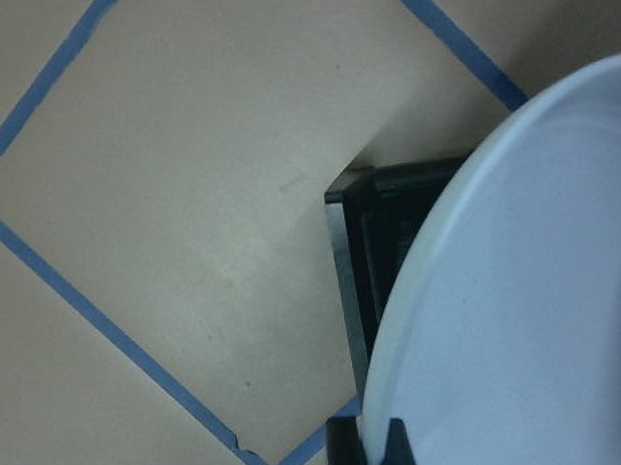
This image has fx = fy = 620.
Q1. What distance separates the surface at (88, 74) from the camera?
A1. The depth is 31.8 cm.

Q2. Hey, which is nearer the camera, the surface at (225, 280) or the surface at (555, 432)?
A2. The surface at (555, 432) is the nearer one.

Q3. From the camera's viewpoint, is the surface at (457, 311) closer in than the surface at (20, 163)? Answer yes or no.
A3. Yes.

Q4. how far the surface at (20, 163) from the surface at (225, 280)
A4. Best guess: 12.6 cm.

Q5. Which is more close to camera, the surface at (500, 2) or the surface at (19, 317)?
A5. The surface at (500, 2) is nearer.

